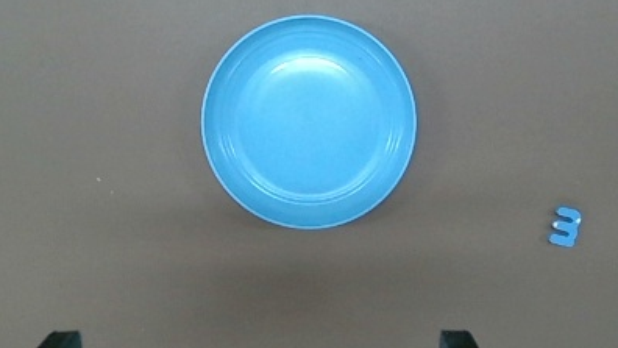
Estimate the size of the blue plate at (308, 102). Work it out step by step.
Physical size ≈ 19.6 cm
Edges: (202, 122), (415, 122)
Apparent size = 415 − 202 = 213 px
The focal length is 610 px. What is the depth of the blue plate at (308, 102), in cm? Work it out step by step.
Depth = focal length × physical size / apparent size = 610 × 19.6 / 213 = 56.1 cm
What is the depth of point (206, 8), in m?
0.57
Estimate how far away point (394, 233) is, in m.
0.59
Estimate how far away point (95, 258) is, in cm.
59.6
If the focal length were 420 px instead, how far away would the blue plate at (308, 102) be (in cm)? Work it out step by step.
Depth = focal length × physical size / apparent size = 420 × 19.6 / 213 = 38.6 cm
